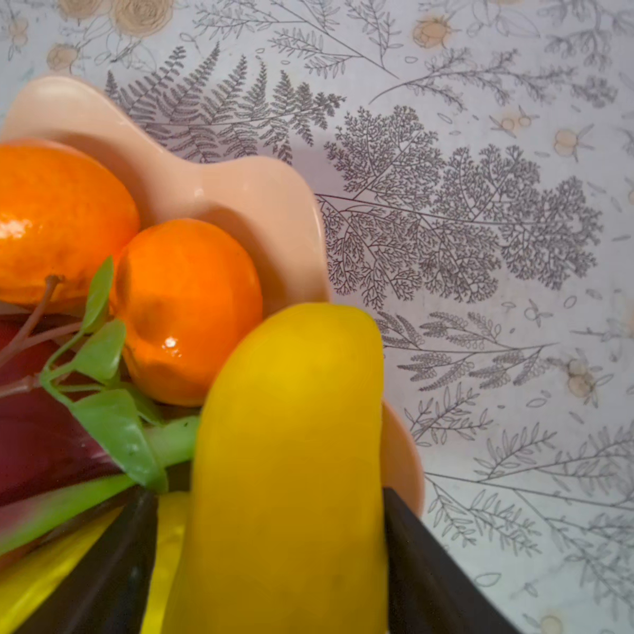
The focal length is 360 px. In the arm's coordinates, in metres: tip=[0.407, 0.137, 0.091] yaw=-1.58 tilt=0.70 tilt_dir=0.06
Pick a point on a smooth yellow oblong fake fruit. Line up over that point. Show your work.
Smooth yellow oblong fake fruit: pixel (283, 564)
Spot straight below the gripper: (261, 510)
Gap right in the image ≈ 0.006 m
Gap up in the image ≈ -0.003 m
Image right, in the arm's axes = (cos(yaw), sin(yaw)) = (cos(-1.58), sin(-1.58)) = (-0.009, -1.000)
Image up, in the arm's axes = (-sin(yaw), cos(yaw)) = (1.000, -0.009)
Move = gap right × image right + gap up × image up = 0.006 × (-0.009, -1.000) + (-0.003) × (1.000, -0.009) = (-0.003, -0.006) m
New position = tip + move = (0.407, 0.137) + (-0.003, -0.006) = (0.404, 0.131) m
Length of the move = √((-0.003)² + (-0.006)²) = 0.007 m
Already lined up (within 0.02 m)? 0.007 < 0.02, so yes
